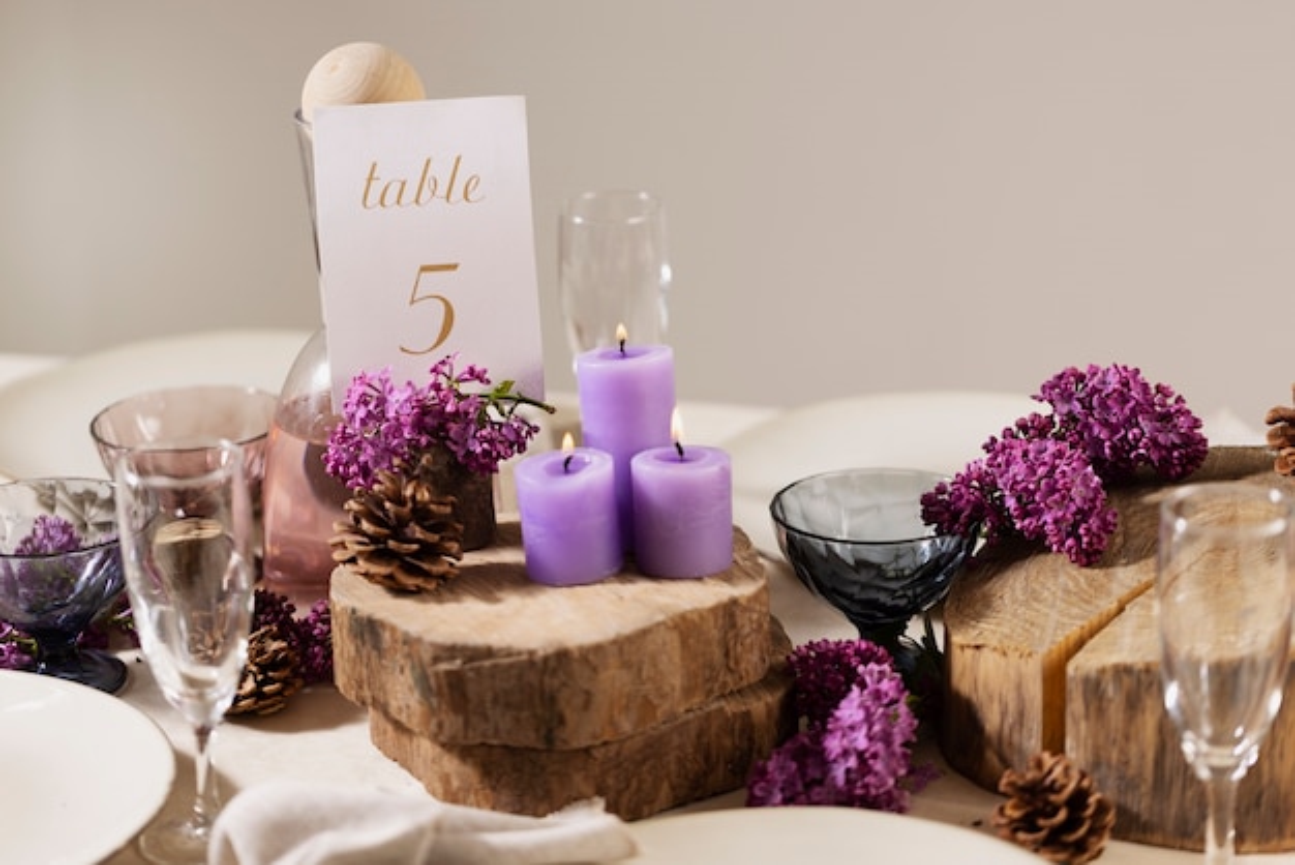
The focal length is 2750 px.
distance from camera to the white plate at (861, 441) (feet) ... 5.2
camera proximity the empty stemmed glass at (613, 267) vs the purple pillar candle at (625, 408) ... purple pillar candle
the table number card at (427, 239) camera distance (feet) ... 4.4
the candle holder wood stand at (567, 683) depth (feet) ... 3.8
